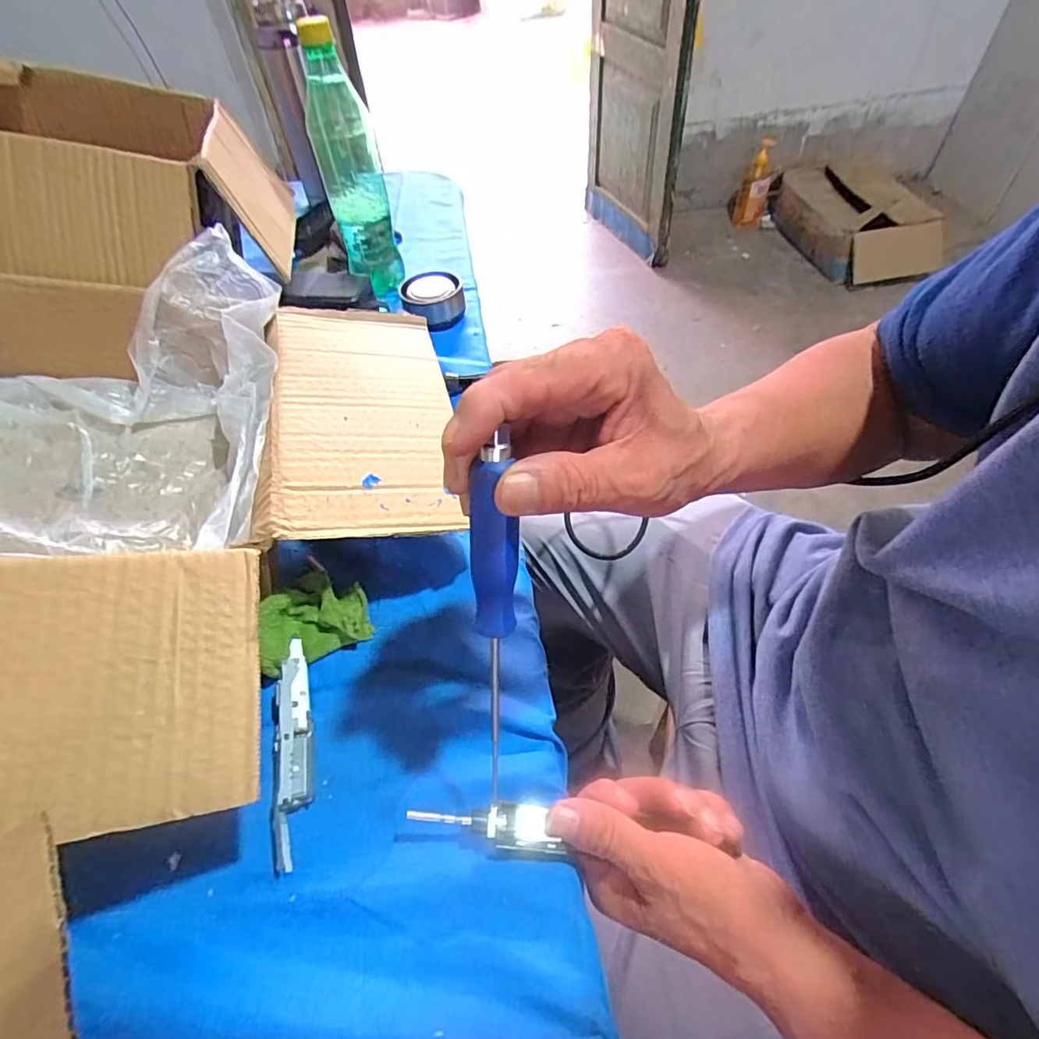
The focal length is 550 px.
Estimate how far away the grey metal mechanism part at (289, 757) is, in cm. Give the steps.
Endpoints: (296, 639), (290, 873)
Actual size ≈ 13.4 cm
Size in the image = sqrt((296 - 290)^2 + (873 - 639)^2) = 234 px
Distance from the camera = focal length * actual size / size in the image = 550 * 13.4 / 234 = 31.5 cm
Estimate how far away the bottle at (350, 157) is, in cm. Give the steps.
Endpoints: (307, 15), (387, 295)
Actual size ≈ 30.0 cm
Size in the image = sqrt((387 - 307)^2 + (295 - 15)^2) = 291 px
Distance from the camera = focal length * actual size / size in the image = 550 * 30.0 / 291 = 56.7 cm
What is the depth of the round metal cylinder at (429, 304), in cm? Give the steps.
Endpoints: (401, 301), (465, 301)
Actual size ≈ 6.9 cm
Size in the image = 465 - 401 = 64 px
Distance from the camera = focal length * actual size / size in the image = 550 * 6.9 / 64 = 59.3 cm
